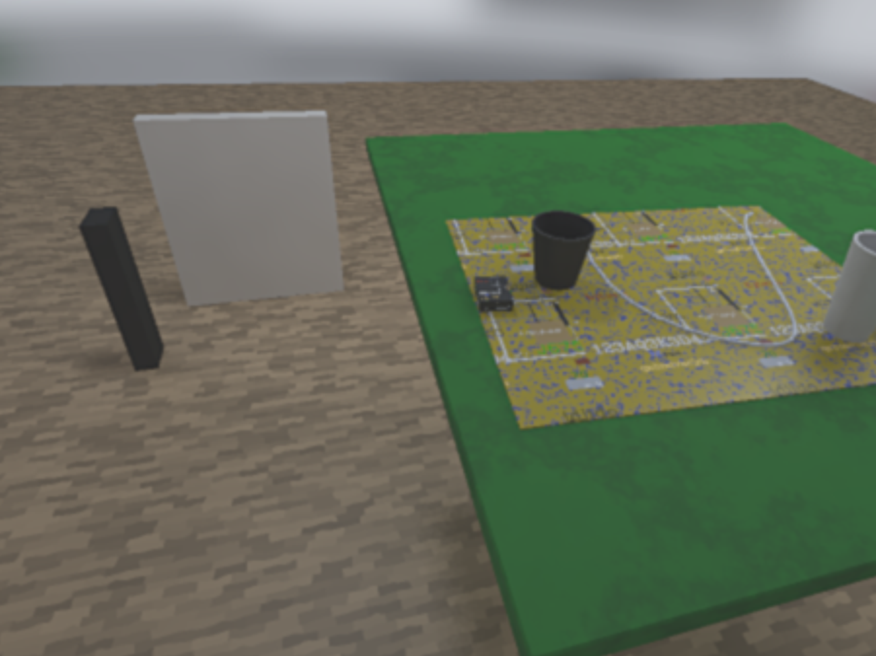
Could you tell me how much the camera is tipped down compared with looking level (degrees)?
approximately 38°

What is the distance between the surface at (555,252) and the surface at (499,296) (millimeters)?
approximately 86mm

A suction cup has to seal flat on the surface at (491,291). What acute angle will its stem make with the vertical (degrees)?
approximately 2°

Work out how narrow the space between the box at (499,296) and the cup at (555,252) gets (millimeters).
approximately 40mm

